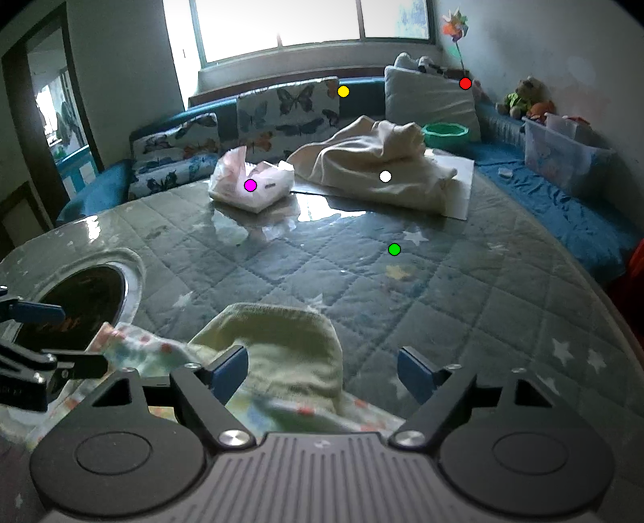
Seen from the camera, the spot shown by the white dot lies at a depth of 366 mm.
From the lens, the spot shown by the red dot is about 1490 mm away.
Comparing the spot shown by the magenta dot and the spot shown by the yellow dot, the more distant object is the spot shown by the yellow dot.
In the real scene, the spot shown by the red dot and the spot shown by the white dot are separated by 1822 mm, point to point.
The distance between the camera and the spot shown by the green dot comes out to 285 mm.
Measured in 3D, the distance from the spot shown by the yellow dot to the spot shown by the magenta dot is 1567 mm.
